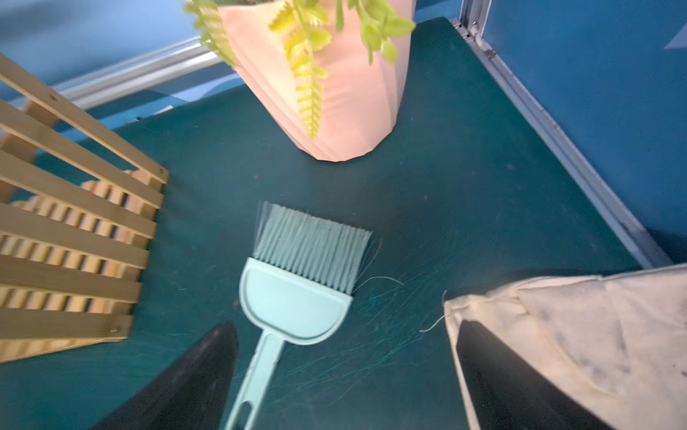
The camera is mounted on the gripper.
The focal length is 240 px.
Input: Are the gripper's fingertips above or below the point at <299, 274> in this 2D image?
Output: below
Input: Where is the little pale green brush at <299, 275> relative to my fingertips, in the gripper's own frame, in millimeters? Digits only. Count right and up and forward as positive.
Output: [-49, -90, 131]
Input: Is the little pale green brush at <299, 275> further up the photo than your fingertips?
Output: yes
